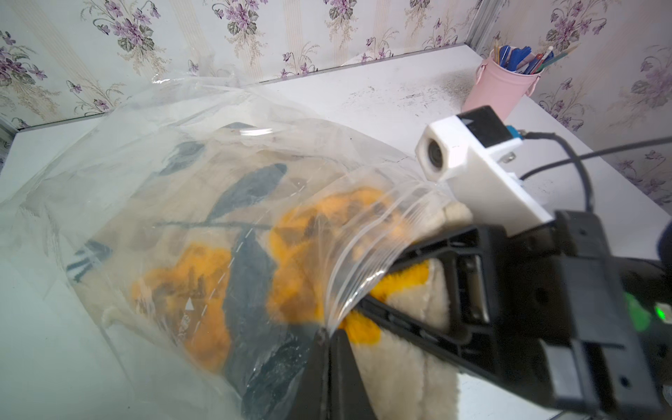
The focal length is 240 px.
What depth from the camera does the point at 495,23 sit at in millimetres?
664

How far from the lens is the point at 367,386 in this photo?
11.9 centimetres

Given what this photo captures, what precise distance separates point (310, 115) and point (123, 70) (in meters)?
0.395

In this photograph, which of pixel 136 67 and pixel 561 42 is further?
pixel 561 42

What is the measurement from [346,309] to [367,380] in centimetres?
4.6

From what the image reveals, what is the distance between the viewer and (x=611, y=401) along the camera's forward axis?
9.0 centimetres

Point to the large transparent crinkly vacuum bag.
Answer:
(152,152)

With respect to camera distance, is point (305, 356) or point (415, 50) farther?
point (415, 50)

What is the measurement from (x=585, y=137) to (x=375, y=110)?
50.0cm

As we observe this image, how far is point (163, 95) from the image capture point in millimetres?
515

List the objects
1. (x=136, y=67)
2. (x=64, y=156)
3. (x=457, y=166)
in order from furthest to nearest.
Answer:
(x=136, y=67), (x=64, y=156), (x=457, y=166)

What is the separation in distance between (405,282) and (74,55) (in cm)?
67.7

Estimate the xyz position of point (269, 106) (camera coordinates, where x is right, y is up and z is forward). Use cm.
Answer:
(-13.9, 20.8, 51.9)

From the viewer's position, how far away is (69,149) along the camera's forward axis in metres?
0.444

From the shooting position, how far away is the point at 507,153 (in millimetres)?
151

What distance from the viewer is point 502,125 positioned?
0.151 m

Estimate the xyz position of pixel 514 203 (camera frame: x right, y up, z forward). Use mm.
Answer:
(106, 2, 136)

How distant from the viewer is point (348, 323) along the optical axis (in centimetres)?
13.7
